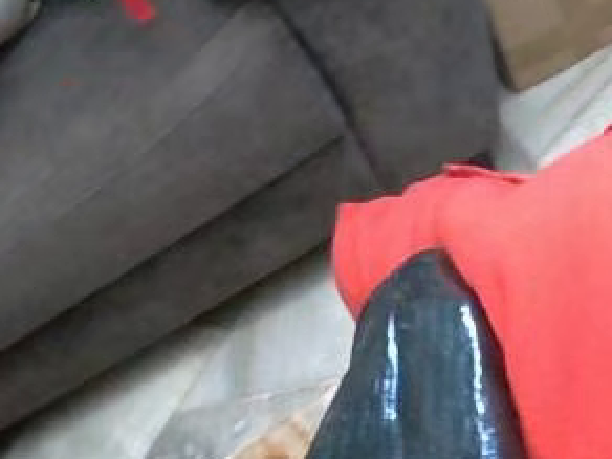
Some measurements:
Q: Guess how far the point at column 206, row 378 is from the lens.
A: 119.6 centimeters
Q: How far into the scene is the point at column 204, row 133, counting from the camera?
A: 97.1 centimeters
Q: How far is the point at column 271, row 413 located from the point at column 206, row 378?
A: 14.5 centimeters
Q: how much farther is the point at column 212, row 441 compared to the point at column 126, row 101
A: 14.8 centimeters
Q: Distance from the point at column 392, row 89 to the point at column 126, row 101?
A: 30.3 centimeters
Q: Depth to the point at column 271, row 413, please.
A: 108.9 centimeters
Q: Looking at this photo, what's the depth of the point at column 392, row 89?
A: 101.7 centimeters
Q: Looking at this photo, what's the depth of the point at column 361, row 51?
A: 98.5 centimeters
